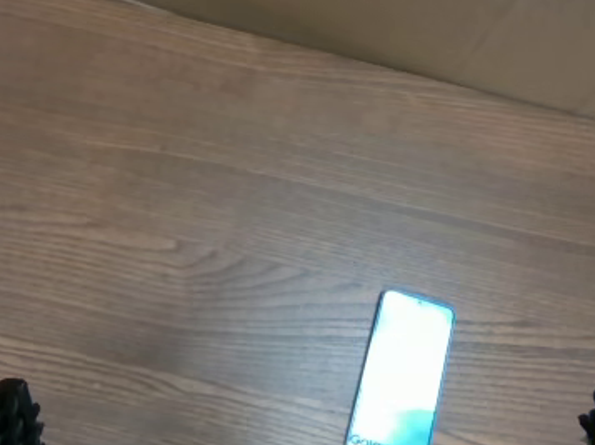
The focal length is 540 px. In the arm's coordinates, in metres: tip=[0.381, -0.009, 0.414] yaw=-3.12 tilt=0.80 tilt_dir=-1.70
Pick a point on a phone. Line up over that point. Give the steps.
Phone: pixel (397, 395)
Going straight down, the gripper lands at: (225, 405)
Gap right in the image: about 0.158 m
Gap up in the image: about 0.010 m
Image right, in the arm's axes = (cos(yaw), sin(yaw)) = (cos(-3.12), sin(-3.12)) = (-1.000, -0.022)
Image up, in the arm's axes = (-sin(yaw), cos(yaw)) = (0.022, -1.000)
Move = gap right * image right + gap up * image up = 0.158 * (-1.000, -0.022) + 0.010 * (0.022, -1.000) = (-0.158, -0.013) m
New position = tip + move = (0.381, -0.009) + (-0.158, -0.013) = (0.223, -0.022) m
Distance to move = sqrt((-0.158)^2 + (-0.013)^2) = 0.159 m
Lined up to begin with (within 0.02 m)? 0.159 >= 0.02, so no
